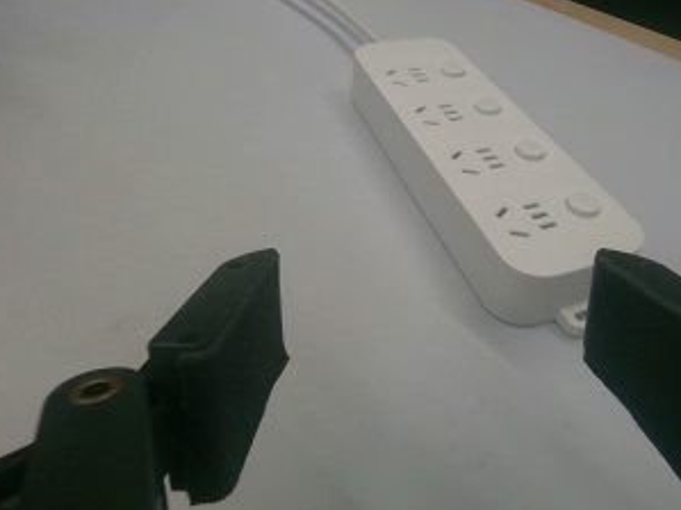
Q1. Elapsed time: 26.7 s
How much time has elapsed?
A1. The elapsed time is 26.7 s.

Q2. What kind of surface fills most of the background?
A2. A plain, pale tabletop-like surface

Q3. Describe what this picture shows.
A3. A white power strip with four sets of sockets and round buttons lies on a pale surface, with two dark gripper jaws in the foreground.

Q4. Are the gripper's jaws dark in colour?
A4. Yes, the gripper's jaws are dark.

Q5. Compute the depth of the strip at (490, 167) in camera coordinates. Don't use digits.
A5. twenty-two centimetres

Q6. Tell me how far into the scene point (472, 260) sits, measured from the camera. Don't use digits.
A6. twenty centimetres

